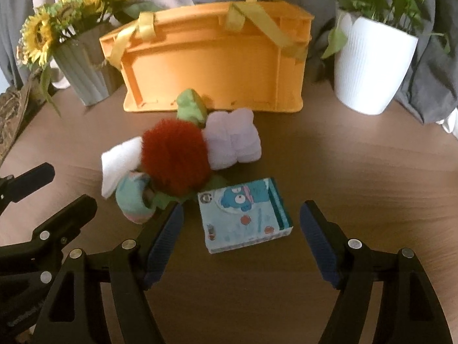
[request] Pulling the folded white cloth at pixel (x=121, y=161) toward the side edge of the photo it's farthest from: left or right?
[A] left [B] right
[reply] [B]
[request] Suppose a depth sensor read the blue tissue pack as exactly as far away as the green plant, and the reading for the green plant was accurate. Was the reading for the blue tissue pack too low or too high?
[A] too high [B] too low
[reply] [A]
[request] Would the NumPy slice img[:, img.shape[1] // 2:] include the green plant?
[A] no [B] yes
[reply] [B]
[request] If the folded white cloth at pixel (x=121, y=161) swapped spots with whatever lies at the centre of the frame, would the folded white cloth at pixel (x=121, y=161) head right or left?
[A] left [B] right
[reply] [B]
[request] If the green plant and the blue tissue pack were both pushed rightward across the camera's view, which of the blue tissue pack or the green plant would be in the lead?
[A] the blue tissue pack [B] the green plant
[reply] [B]
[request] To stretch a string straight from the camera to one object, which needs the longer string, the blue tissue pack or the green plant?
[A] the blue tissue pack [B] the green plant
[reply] [B]
